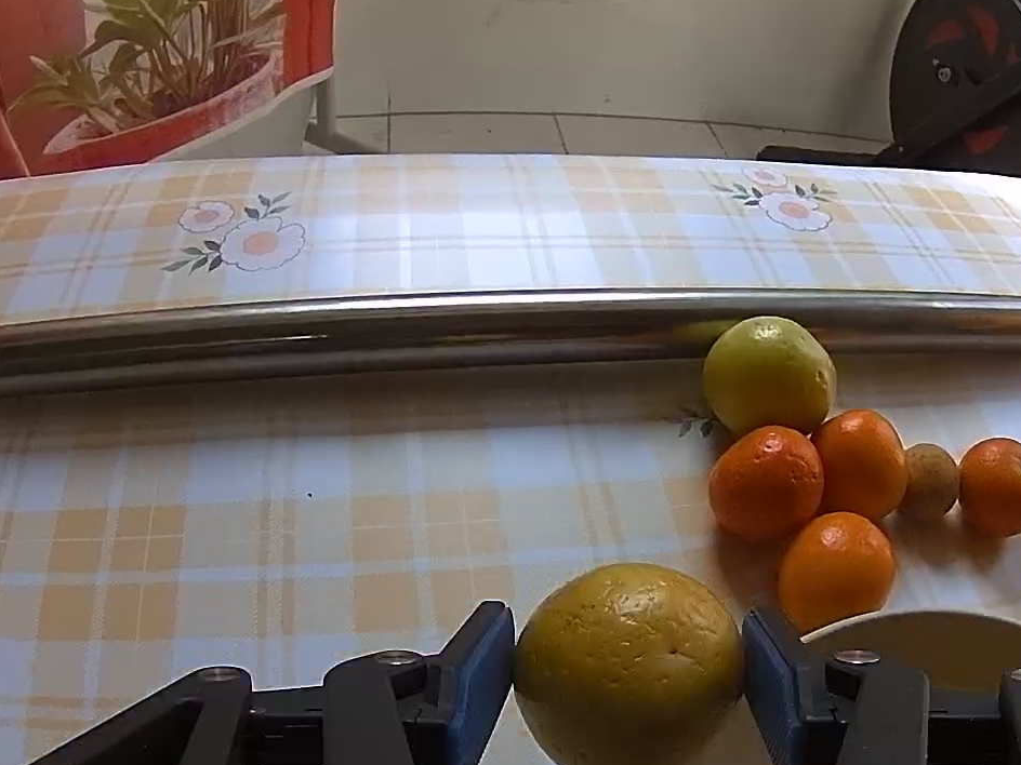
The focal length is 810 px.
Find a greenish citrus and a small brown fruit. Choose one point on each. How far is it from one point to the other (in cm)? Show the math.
Greenish citrus: pixel (769, 374), depth ≈ 26.5 cm
Small brown fruit: pixel (930, 479), depth ≈ 27.0 cm
Difference across the image ≈ 6.9 cm
Depth difference = 27.0 - 26.5 = 0.5 cm
Straight-line distance = sqrt(difference across the image^2 + depth difference^2) = sqrt(6.9^2 + 0.5^2) = 6.9 cm
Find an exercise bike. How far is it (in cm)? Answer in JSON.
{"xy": [1016, 57], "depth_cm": 99.6}
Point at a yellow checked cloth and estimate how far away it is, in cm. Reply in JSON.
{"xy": [204, 520], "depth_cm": 22.9}
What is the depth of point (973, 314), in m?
0.33
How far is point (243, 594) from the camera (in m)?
0.22
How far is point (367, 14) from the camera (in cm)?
112.0
